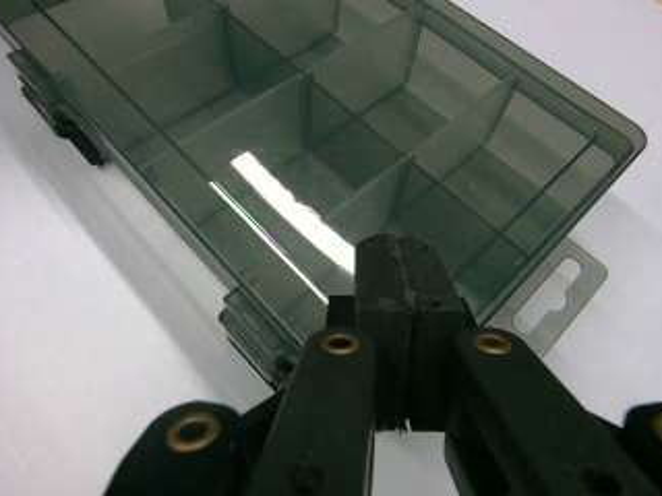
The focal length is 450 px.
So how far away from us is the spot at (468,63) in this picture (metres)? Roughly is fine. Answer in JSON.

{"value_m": 0.18}

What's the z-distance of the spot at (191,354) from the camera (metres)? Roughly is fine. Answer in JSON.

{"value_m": 0.15}

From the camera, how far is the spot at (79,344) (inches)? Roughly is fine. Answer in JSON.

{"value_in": 6}

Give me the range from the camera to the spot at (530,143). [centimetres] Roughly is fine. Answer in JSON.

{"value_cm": 18}

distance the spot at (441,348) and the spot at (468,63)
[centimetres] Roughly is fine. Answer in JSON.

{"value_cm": 14}

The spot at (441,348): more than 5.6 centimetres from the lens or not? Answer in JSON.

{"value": true}

